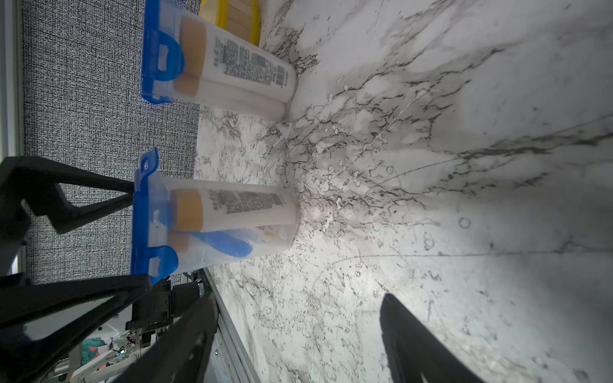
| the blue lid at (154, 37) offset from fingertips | 112 mm left, 109 mm up and 129 mm forward |
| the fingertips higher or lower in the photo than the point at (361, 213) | lower |
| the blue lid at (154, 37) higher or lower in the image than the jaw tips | higher |
